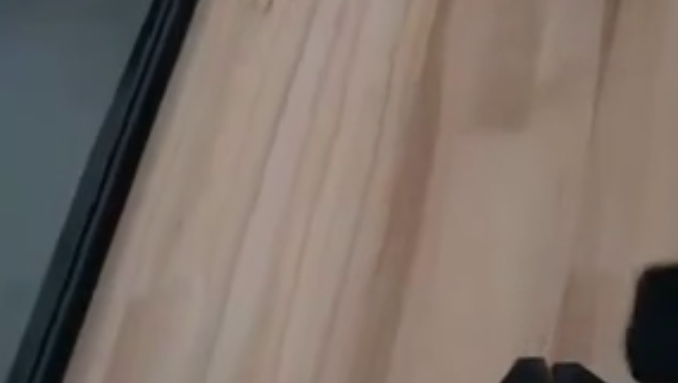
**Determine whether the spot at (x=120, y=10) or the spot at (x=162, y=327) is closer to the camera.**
spot at (x=162, y=327)

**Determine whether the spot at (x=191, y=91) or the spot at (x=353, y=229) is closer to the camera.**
spot at (x=353, y=229)

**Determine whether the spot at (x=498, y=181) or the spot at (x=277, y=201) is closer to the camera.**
spot at (x=498, y=181)

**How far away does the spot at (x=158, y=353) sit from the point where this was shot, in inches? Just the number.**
23.6

